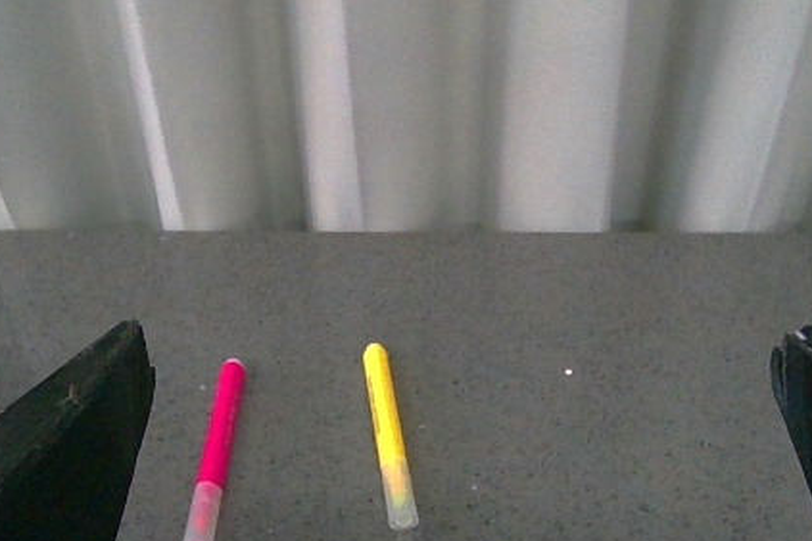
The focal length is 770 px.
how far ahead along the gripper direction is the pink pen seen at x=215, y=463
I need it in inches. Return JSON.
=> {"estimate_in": 8.3}
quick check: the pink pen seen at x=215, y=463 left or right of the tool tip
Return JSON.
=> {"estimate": "left"}
